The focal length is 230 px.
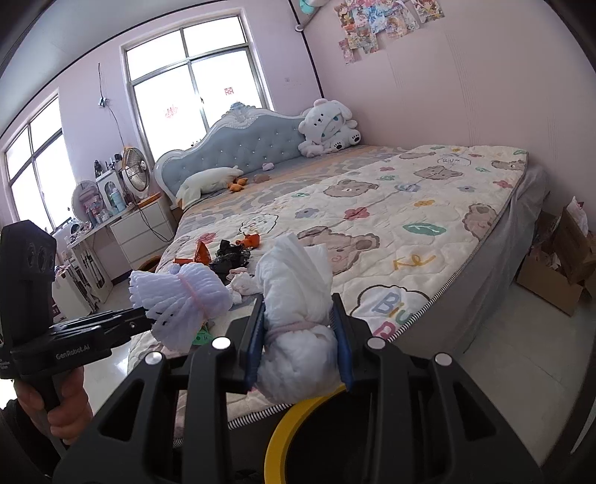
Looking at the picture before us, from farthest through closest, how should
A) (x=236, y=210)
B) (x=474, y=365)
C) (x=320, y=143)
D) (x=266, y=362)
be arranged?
(x=320, y=143), (x=236, y=210), (x=474, y=365), (x=266, y=362)

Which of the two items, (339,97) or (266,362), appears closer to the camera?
(266,362)

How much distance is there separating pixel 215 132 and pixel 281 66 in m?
1.13

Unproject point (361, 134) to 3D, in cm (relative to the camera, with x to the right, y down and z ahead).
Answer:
(64.0, -112.0, 214.1)

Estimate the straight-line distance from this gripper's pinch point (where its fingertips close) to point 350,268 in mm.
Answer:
318

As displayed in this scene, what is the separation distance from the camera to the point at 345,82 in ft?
6.27

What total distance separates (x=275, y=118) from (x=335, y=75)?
84.1 cm

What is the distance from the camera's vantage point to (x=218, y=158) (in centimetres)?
206.6

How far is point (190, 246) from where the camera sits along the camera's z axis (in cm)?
74.1

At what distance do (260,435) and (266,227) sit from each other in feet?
1.99

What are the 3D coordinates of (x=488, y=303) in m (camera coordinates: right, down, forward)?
(0.509, 0.166, 0.444)

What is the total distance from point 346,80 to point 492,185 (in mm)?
1967

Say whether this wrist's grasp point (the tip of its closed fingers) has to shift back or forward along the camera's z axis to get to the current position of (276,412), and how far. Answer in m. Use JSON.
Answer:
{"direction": "forward", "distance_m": 0.101}

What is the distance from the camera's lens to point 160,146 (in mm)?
2015

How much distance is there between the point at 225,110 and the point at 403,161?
2041mm

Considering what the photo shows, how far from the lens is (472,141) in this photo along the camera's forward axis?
1.08 m

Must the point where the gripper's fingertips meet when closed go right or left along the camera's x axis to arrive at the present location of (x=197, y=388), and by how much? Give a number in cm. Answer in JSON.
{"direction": "left", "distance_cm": 3.3}

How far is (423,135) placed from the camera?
1.46 m

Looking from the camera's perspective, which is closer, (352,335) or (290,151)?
(352,335)

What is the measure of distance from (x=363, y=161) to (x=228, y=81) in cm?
188.7

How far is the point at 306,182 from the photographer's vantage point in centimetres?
130.0

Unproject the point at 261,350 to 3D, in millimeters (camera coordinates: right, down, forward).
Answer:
(-16, 46, 89)

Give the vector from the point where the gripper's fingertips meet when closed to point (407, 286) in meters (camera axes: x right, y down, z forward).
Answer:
(0.178, 0.038, 0.217)

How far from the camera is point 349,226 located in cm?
60.1

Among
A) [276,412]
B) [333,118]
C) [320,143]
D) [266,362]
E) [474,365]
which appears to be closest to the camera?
[266,362]

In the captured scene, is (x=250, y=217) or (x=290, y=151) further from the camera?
(x=290, y=151)

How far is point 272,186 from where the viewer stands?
4.637ft
